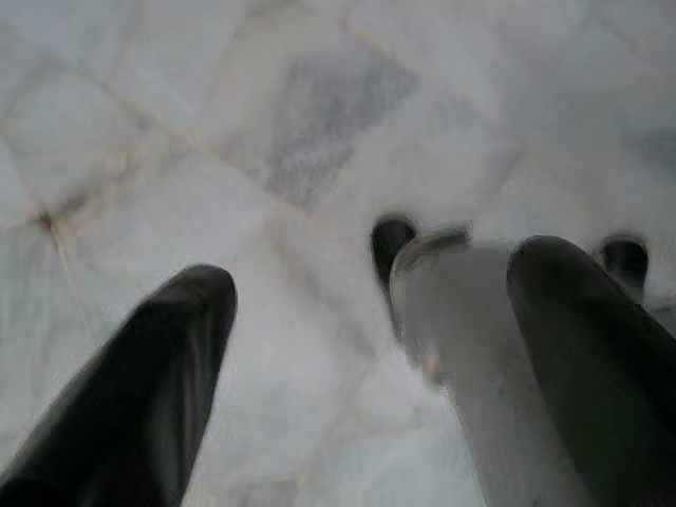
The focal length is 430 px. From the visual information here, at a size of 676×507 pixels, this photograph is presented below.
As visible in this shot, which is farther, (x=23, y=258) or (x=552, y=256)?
(x=23, y=258)

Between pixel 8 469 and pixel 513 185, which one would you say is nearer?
pixel 8 469

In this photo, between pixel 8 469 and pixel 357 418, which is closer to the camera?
pixel 8 469

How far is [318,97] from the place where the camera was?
1.951ft

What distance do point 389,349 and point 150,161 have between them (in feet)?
1.450

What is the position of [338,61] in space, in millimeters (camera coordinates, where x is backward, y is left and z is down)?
(-587, 4, -265)

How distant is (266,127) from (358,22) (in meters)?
0.190

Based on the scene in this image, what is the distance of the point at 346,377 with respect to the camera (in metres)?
0.631

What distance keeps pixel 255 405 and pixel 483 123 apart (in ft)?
1.725

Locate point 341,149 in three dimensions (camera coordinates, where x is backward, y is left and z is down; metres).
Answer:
(-0.603, 0.000, -0.147)

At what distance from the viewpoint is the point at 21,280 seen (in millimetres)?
652

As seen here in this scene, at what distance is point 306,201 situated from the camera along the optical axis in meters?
0.608

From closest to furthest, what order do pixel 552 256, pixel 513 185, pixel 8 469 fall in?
1. pixel 8 469
2. pixel 552 256
3. pixel 513 185

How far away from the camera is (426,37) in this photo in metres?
0.577

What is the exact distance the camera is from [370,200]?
1.976 feet

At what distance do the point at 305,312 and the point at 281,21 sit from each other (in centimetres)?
40.9

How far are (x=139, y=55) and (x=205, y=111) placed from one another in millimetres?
123

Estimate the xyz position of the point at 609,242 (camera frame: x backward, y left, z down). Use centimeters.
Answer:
(-58.7, -37.2, -1.5)

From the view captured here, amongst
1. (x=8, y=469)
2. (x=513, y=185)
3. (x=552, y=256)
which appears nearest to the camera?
(x=8, y=469)

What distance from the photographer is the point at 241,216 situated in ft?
2.023

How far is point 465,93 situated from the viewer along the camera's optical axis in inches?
22.87

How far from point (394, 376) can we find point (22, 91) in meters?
0.687

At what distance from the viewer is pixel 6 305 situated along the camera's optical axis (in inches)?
25.92
